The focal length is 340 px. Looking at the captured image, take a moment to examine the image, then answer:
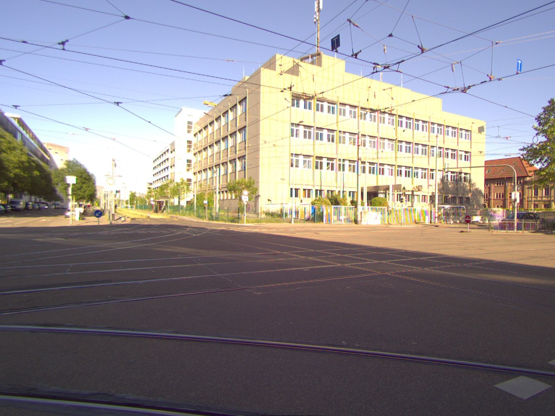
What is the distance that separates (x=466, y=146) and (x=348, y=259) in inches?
3063

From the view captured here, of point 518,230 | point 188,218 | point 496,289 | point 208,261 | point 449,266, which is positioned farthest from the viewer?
point 188,218

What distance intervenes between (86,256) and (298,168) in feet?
148

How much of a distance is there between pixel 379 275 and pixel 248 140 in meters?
48.5

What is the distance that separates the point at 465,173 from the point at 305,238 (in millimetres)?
70944

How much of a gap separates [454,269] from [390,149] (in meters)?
59.9

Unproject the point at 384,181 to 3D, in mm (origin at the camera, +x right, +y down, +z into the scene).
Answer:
(20273, -4850, 63857)

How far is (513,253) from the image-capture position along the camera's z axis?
12.3 metres

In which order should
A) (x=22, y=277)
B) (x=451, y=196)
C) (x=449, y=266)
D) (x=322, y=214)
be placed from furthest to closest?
(x=451, y=196)
(x=322, y=214)
(x=449, y=266)
(x=22, y=277)

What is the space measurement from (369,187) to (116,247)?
48946 mm

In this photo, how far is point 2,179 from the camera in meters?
42.4

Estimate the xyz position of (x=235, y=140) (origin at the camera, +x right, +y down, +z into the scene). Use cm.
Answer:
(-723, -1118, 5963)

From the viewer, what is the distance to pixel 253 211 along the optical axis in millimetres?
52924

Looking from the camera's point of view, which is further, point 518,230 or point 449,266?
point 518,230

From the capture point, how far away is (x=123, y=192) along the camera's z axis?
129ft

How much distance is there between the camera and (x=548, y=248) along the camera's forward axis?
553 inches

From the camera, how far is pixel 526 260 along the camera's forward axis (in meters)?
10.8

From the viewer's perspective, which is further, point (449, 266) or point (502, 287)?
point (449, 266)

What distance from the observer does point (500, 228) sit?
28513 millimetres

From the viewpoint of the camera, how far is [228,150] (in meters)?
62.9

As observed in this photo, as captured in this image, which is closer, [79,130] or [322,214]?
[79,130]

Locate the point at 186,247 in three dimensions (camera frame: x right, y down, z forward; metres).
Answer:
(-3.70, 1.55, 14.02)

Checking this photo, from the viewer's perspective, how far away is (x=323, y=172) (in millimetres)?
57305
